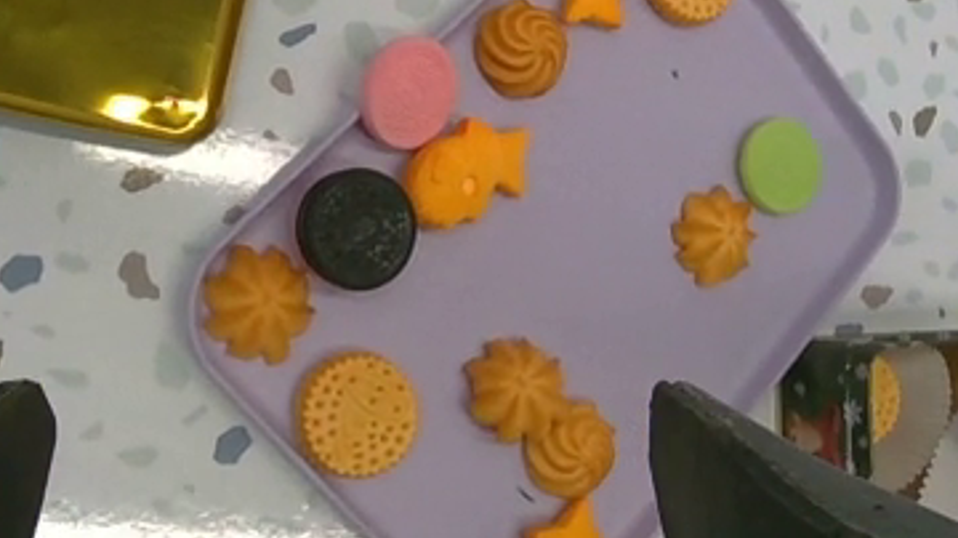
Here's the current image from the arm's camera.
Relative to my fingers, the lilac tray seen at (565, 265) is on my right.
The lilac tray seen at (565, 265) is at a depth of 44.1 cm.
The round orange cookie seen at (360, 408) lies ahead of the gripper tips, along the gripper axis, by 13.2 cm.
